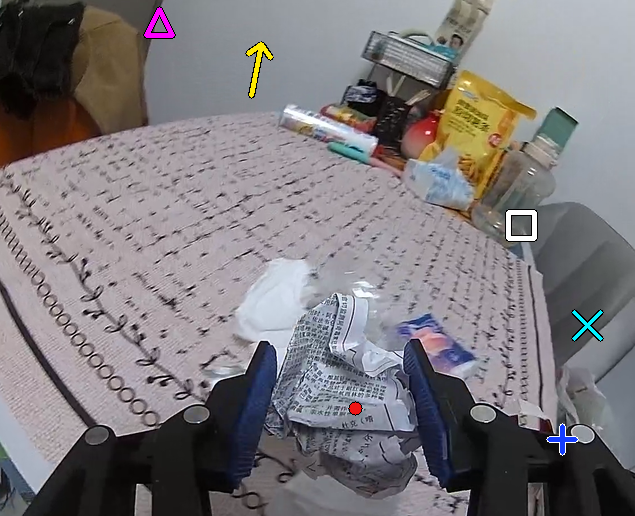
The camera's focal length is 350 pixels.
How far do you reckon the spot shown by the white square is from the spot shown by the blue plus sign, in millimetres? 685 mm
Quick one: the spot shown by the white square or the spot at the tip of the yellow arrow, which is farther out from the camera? The spot at the tip of the yellow arrow
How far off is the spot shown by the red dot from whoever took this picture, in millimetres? 95 mm
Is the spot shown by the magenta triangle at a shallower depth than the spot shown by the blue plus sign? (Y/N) N
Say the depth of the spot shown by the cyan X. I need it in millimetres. 622 mm
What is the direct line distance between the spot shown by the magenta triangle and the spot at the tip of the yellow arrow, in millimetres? 733 mm
